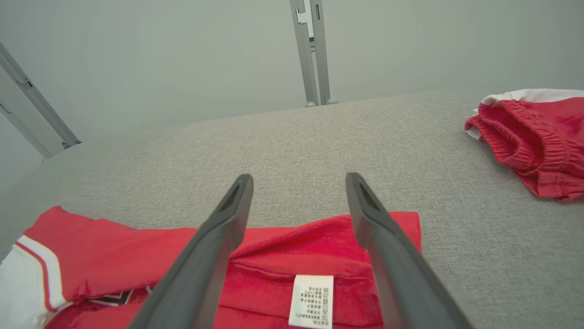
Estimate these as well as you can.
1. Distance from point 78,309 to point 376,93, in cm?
about 77.9 centimetres
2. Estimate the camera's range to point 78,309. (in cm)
about 18.5 centimetres
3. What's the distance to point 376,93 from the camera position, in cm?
about 72.6 centimetres
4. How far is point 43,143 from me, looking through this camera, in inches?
about 33.3 inches
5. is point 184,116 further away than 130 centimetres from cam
no
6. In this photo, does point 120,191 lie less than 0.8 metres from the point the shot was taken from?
yes
